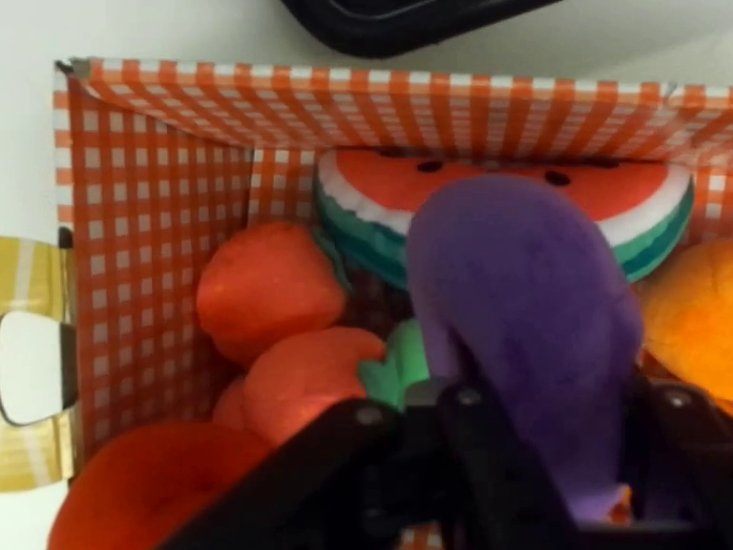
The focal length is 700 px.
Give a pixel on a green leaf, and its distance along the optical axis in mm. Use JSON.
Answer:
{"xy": [406, 362], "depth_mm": 236}

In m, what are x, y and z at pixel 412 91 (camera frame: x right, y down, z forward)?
(0.012, -0.047, 0.177)

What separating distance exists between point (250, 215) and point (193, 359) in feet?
0.200

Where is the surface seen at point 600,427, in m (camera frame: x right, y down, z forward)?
(0.047, 0.031, 0.140)

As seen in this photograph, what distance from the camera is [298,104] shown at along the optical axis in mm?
197

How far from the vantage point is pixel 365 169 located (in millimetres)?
244

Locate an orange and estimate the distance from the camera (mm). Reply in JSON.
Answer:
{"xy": [730, 318], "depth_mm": 226}

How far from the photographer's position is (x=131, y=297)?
0.227 metres

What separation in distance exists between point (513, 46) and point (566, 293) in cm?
14.7

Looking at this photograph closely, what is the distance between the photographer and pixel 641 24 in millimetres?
255

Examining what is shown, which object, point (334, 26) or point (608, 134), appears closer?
point (608, 134)

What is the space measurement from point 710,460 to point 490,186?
0.090 m

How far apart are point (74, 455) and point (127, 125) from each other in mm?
102

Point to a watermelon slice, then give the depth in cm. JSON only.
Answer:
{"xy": [372, 194], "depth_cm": 23.7}

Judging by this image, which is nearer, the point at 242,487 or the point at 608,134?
the point at 242,487

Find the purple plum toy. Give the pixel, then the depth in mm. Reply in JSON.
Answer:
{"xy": [524, 285], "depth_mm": 150}

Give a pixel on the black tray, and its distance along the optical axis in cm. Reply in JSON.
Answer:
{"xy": [396, 31], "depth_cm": 24.2}

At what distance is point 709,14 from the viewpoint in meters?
0.250

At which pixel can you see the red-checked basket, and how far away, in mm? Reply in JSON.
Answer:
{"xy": [157, 98], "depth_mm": 204}

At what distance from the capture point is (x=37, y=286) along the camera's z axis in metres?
0.204

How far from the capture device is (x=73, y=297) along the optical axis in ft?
0.679

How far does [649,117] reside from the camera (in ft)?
0.591

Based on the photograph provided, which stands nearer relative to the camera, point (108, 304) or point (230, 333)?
point (108, 304)
